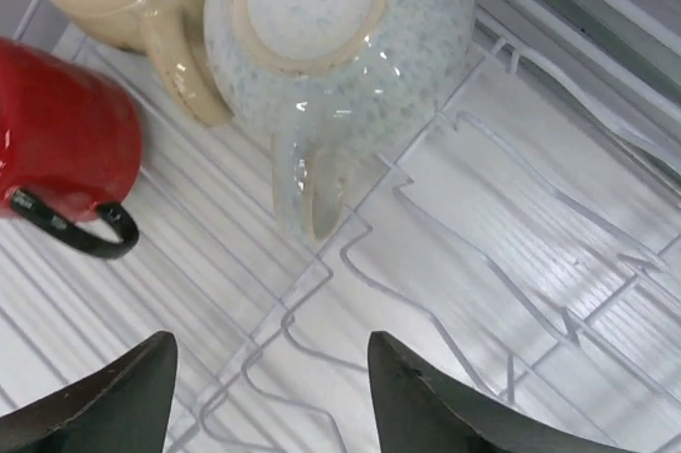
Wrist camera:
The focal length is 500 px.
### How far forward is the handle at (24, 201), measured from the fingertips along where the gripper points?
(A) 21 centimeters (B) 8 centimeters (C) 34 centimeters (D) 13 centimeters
(B) 8 centimeters

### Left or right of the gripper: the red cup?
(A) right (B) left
(B) left

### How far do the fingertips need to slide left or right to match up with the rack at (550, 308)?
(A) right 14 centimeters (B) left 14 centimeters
(A) right 14 centimeters

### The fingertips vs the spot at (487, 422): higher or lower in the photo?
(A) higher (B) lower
(A) higher

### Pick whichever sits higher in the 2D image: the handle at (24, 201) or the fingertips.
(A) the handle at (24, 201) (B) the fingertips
(A) the handle at (24, 201)

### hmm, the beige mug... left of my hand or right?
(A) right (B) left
(B) left

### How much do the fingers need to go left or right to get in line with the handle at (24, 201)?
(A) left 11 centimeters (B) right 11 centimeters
(A) left 11 centimeters

